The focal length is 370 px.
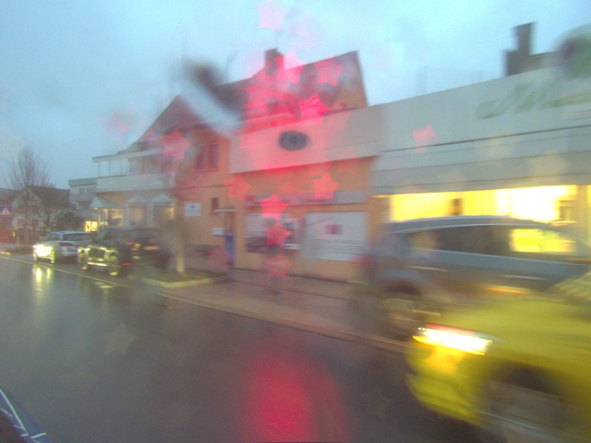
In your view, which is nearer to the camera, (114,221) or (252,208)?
(252,208)

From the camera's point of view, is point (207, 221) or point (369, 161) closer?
point (369, 161)

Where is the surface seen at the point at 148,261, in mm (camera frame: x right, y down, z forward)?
(-4872, 1301, 12283)

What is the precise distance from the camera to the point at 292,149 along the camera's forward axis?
480 inches

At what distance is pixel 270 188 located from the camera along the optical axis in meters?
13.4

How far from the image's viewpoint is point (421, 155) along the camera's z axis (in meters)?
8.94

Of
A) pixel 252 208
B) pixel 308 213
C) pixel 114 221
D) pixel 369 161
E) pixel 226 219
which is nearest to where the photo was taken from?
pixel 369 161

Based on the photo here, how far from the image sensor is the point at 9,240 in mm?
46971

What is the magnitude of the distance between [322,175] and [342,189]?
93cm

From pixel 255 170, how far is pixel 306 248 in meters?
3.56

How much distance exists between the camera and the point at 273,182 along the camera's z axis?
13.3 m

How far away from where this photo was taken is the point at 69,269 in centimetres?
1648

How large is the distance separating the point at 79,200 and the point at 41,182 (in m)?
43.9

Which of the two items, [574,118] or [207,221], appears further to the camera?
[207,221]

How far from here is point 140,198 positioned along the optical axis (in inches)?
926

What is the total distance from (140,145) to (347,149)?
18.5 metres

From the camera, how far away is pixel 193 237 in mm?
21178

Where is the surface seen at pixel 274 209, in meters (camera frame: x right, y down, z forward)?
(-0.76, -0.43, 13.22)

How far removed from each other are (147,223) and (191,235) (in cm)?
387

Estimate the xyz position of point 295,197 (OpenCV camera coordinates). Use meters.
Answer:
(0.01, -0.78, 12.42)

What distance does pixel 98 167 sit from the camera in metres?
26.1

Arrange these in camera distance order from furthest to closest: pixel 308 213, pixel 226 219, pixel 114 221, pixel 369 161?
pixel 114 221 → pixel 226 219 → pixel 308 213 → pixel 369 161

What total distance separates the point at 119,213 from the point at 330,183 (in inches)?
868
